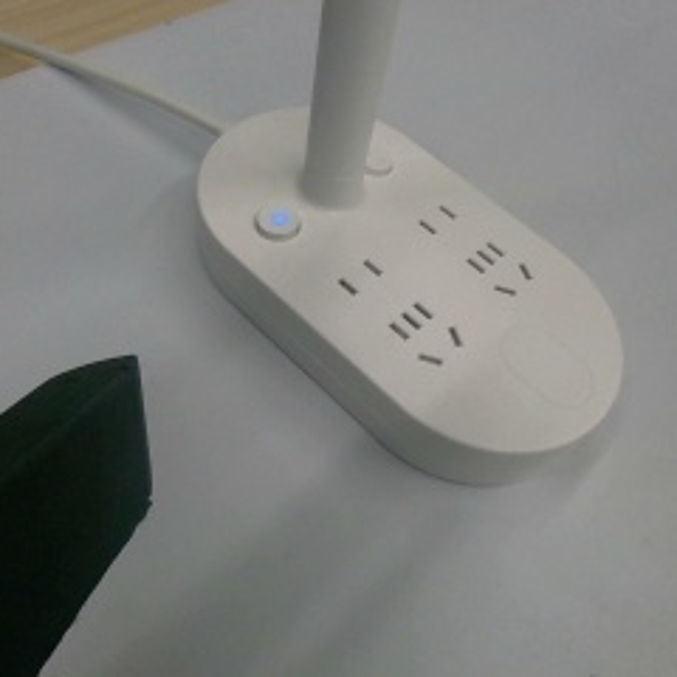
The estimate for the length of the power strip at <421, 303> is eighteen centimetres.
The small round button at <277, 218> appears at a camera distance of twenty-two centimetres.
From the viewpoint of this photo, the power strip at <421, 303> is twenty-one centimetres away.
